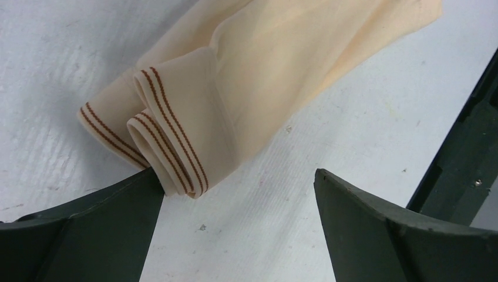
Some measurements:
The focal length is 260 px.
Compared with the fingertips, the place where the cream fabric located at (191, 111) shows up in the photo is higher.
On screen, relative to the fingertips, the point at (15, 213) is lower.
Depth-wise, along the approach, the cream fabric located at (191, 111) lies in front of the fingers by 0.009 m.
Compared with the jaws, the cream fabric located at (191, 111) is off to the left.
